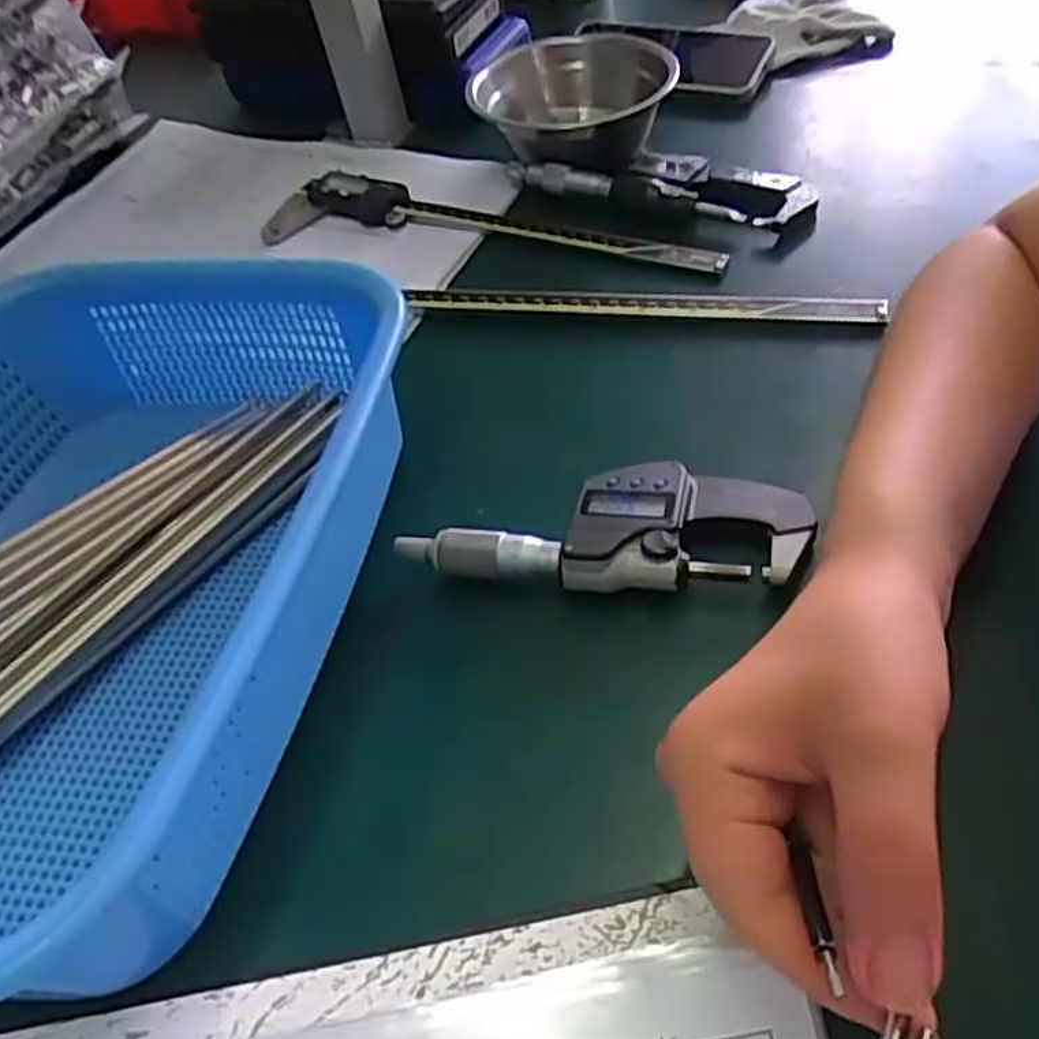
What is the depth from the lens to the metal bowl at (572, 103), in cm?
55.4
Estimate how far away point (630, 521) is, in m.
0.317
